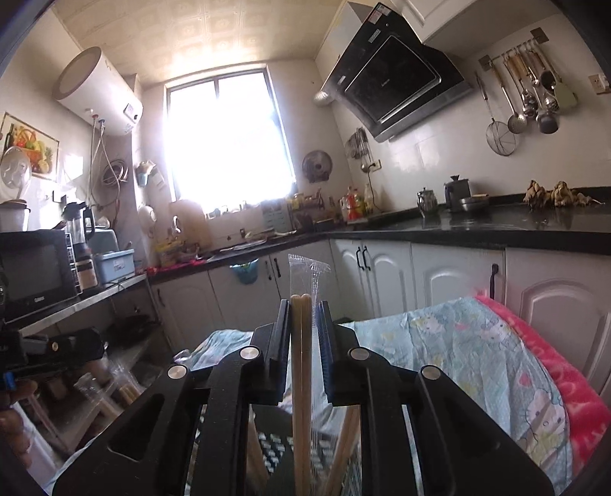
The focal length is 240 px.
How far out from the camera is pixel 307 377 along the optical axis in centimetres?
10.1

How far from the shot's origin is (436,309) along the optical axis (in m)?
0.495

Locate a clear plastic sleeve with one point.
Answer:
[307, 275]

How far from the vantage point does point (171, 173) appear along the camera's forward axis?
6.015ft

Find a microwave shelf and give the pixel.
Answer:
[62, 313]

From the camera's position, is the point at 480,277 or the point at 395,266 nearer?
the point at 480,277

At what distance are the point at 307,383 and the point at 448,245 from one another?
64.5 centimetres

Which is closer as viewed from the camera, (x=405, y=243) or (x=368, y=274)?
(x=405, y=243)

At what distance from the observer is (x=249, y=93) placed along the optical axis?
6.654 ft

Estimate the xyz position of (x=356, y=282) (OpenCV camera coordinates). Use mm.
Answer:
(298, 200, 1329)

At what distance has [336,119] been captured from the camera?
209.8 cm

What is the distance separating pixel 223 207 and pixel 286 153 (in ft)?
2.511

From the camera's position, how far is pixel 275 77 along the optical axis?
2015 mm

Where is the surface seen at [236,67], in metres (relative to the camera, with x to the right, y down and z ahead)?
(-0.745, -1.965, 1.902)

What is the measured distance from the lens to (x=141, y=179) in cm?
154.3

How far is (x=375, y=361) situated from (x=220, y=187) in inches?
84.20

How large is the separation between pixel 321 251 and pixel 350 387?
1.502 m

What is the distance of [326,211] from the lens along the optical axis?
2.023 metres

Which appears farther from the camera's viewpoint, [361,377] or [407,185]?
[407,185]
